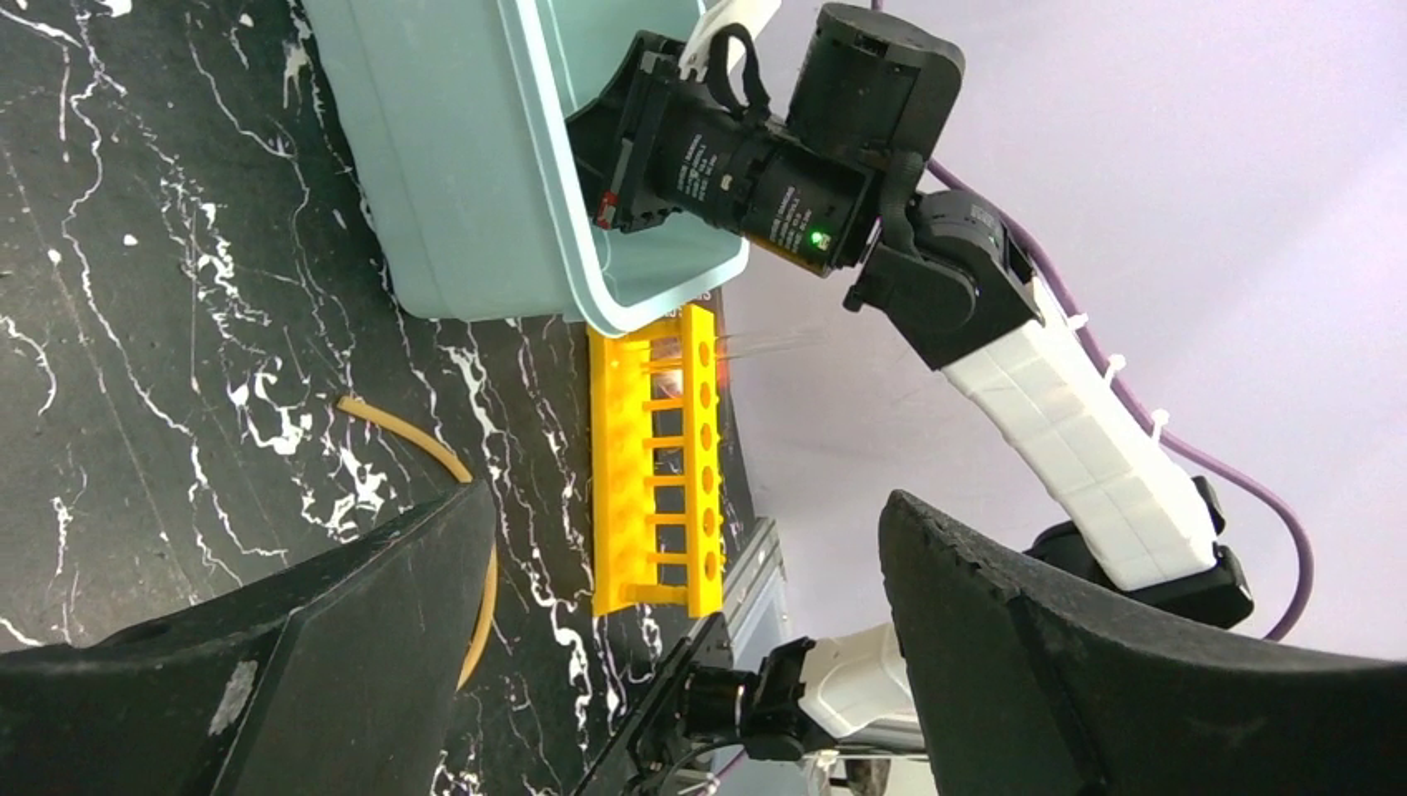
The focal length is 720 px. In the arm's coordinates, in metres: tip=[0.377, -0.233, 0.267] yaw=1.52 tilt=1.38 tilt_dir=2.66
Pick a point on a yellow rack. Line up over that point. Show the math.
Yellow rack: at (628, 405)
Where the gripper would land: (50, 520)
Gap right in the image ≈ 0.366 m
Gap up in the image ≈ 0.114 m
Image right, in the arm's axes = (cos(yaw), sin(yaw)) = (cos(1.52), sin(1.52)) = (0.051, 0.999)
Image up, in the arm's axes = (-sin(yaw), cos(yaw)) = (-0.999, 0.051)
Move = gap right · image right + gap up · image up = 0.366 · (0.051, 0.999) + 0.114 · (-0.999, 0.051) = (-0.095, 0.371) m
Target = tip + move = (0.377, -0.233) + (-0.095, 0.371) = (0.282, 0.138) m
Length of the move = √((-0.095)² + 0.371²) = 0.383 m
Lined up to begin with (within 0.02 m)? 0.383 ≥ 0.02, so no
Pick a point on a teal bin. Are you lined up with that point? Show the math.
Teal bin: at (462, 75)
Where the gripper would land: (50, 520)
Gap right in the image ≈ 0.072 m
Gap up in the image ≈ 0.196 m
Image right, in the arm's axes = (cos(yaw), sin(yaw)) = (cos(1.52), sin(1.52)) = (0.051, 0.999)
Image up, in the arm's axes = (-sin(yaw), cos(yaw)) = (-0.999, 0.051)
Move = gap right · image right + gap up · image up = 0.072 · (0.051, 0.999) + 0.196 · (-0.999, 0.051) = (-0.192, 0.082) m
Target = tip + move = (0.377, -0.233) + (-0.192, 0.082) = (0.185, -0.151) m
Length of the move = √((-0.192)² + 0.082²) = 0.209 m
Lined up (within 0.02 m)? 0.209 ≥ 0.02, so no
